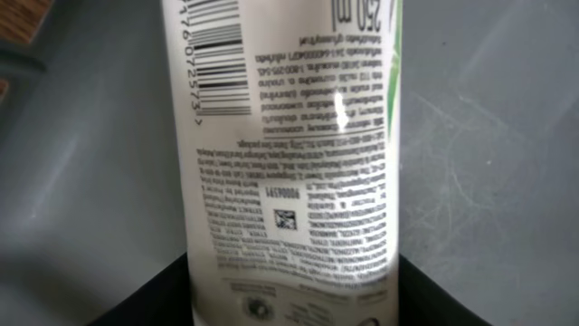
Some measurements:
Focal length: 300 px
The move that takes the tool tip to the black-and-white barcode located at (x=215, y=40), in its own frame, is 1 centimetre to the left, 7 centimetres up and 0 centimetres back.
